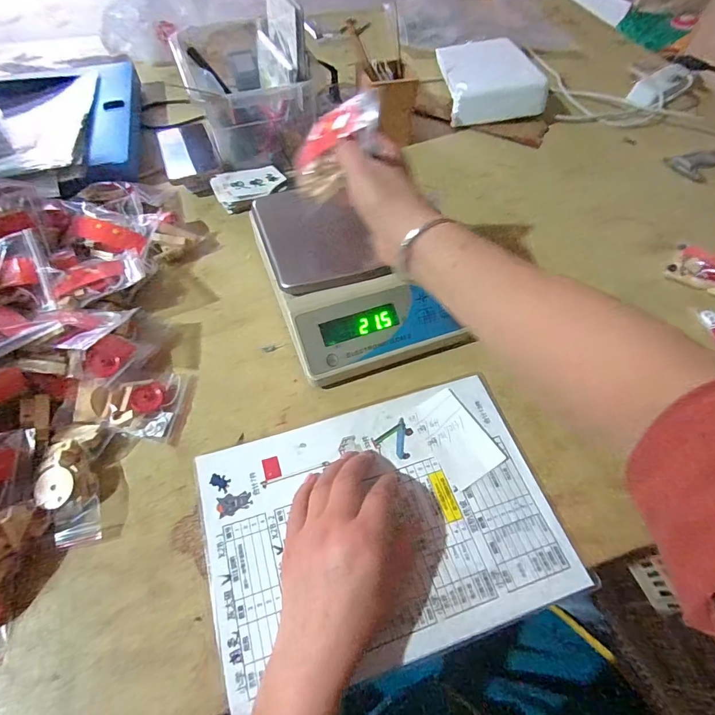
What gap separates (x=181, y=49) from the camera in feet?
2.091

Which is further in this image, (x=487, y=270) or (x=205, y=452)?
(x=205, y=452)

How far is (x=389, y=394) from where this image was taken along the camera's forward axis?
1.393ft

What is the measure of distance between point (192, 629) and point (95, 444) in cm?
18.2

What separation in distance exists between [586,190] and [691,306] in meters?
0.246

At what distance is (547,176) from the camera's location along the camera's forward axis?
66.0cm

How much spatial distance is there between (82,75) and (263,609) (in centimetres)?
91.2

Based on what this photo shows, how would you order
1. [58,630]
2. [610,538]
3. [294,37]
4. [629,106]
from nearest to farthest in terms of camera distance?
[58,630] → [610,538] → [294,37] → [629,106]

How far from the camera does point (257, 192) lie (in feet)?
1.879

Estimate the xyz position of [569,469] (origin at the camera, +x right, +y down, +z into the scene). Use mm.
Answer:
(202, 107, 391)

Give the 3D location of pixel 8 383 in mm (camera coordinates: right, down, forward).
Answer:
(-316, 23, 370)

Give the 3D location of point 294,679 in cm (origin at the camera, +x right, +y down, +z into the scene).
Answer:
(-4.1, 21.0, 26.7)

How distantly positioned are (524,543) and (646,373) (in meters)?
0.179

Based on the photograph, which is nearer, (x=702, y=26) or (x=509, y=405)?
(x=509, y=405)

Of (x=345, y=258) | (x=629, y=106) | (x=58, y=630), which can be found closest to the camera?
(x=58, y=630)

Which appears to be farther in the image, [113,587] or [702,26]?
[702,26]

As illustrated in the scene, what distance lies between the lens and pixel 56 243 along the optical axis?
0.479 m

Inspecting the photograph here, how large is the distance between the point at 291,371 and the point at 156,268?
0.746 ft

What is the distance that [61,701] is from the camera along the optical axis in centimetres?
28.7

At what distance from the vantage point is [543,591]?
1.098 ft

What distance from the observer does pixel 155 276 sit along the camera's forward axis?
1.655 feet

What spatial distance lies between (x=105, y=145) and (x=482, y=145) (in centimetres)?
58.9

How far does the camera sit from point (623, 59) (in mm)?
974
